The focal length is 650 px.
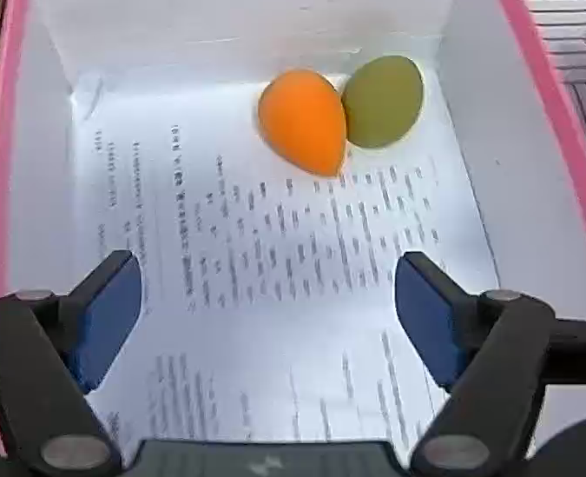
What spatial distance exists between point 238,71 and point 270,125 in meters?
0.037

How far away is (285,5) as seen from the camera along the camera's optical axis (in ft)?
0.907

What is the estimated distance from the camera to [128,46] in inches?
11.44

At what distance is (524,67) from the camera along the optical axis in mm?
241

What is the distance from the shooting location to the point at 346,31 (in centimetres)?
29.5

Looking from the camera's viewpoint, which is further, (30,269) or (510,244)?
(510,244)

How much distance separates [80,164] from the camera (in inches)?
12.22

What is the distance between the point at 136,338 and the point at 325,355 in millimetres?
84

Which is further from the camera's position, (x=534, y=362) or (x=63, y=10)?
(x=63, y=10)

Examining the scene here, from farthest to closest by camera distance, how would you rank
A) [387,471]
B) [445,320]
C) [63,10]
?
[63,10]
[445,320]
[387,471]

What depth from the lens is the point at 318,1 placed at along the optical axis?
27.5 centimetres

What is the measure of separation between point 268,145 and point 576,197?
0.512ft

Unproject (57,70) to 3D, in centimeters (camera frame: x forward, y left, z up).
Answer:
(28.6, 11.2, 7.7)

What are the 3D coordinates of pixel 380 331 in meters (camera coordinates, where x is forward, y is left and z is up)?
(0.291, -0.039, -0.043)

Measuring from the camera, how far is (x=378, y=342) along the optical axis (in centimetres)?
28.9

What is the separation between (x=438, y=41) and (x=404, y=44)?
18mm

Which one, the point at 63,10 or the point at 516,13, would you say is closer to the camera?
the point at 516,13

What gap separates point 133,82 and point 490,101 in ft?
0.580

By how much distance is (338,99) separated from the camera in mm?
302

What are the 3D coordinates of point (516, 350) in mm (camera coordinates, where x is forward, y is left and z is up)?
(88, -31, -17)

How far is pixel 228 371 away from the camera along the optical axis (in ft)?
0.927

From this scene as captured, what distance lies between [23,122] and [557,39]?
11.95 inches

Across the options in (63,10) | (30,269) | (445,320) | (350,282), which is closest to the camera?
(445,320)
